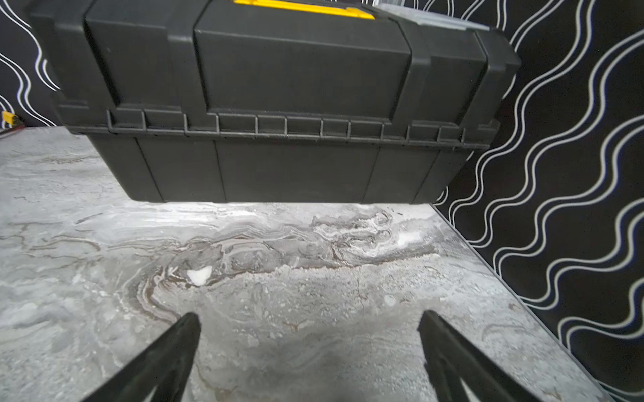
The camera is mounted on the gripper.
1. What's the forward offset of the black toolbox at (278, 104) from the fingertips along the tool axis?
152mm
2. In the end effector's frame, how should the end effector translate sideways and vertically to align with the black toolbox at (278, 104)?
32mm to the left, then 67mm up
